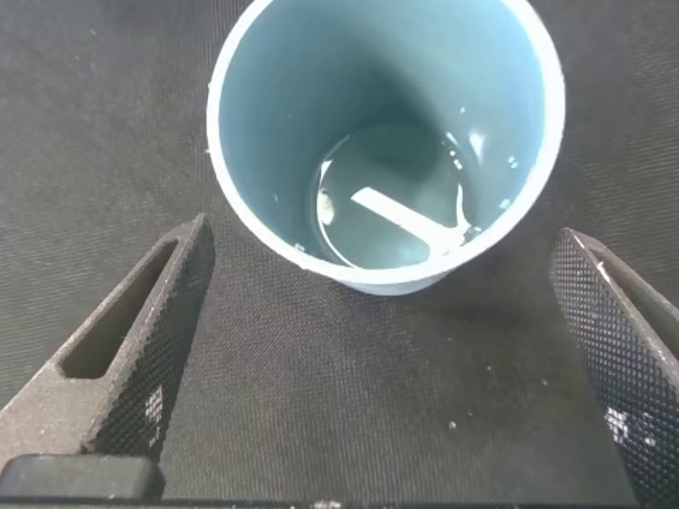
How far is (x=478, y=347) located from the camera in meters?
0.182

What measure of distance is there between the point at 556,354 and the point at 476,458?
5.2 centimetres

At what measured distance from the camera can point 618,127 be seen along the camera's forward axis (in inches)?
7.40

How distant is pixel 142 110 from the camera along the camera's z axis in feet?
0.702

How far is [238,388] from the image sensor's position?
0.628ft

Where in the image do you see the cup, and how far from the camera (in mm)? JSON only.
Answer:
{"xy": [388, 143], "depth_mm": 178}

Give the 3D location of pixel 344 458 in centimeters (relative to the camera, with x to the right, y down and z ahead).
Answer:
(0.2, 8.2, 18.2)

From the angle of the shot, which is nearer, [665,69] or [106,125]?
[665,69]

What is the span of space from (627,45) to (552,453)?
0.172 metres

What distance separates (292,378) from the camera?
0.189m

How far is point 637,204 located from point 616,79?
2.13 inches

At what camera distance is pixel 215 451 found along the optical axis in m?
0.189

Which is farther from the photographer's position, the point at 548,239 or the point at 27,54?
the point at 27,54

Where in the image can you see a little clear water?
[395, 211]

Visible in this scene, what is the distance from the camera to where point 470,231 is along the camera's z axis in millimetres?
173

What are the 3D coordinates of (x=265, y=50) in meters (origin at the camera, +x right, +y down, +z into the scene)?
(-0.020, -0.056, 0.126)

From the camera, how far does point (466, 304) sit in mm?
185

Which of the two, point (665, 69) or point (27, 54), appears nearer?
point (665, 69)

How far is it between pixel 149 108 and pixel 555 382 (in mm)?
212
